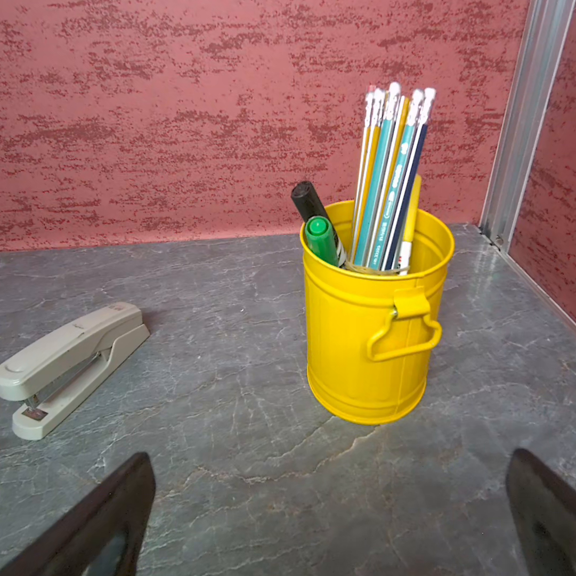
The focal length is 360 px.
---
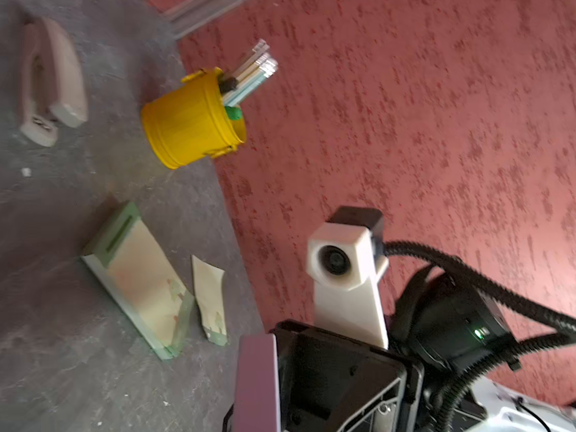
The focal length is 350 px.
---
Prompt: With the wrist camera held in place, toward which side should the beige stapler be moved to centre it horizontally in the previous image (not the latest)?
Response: right

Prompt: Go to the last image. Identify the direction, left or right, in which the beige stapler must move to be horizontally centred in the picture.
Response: right

